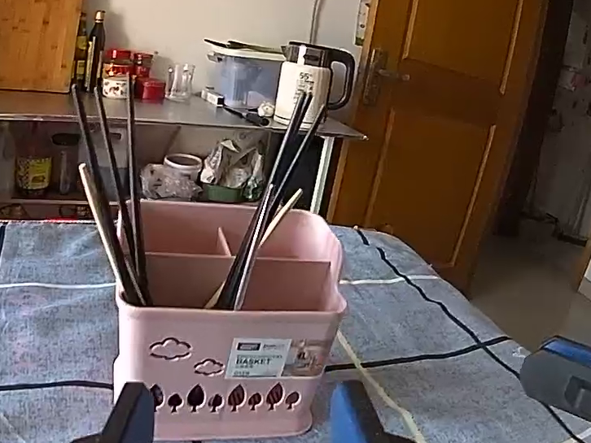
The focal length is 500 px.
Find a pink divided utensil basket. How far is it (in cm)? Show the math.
Position in the image: (231, 358)
Endpoints: (118, 317), (337, 328)
Apparent span = sqrt((337 - 118)^2 + (328 - 317)^2) = 219 px
Physical span: about 13.7 cm
Depth = focal length * physical span / apparent span = 500 * 13.7 / 219 = 31.3 cm
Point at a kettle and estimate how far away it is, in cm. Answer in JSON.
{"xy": [313, 77], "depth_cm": 127.7}
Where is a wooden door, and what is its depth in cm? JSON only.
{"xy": [451, 49], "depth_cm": 146.7}
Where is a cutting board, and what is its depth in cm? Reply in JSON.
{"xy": [36, 24], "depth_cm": 131.1}
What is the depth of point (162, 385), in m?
0.315
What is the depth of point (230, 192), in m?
1.647
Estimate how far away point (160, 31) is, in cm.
149.7
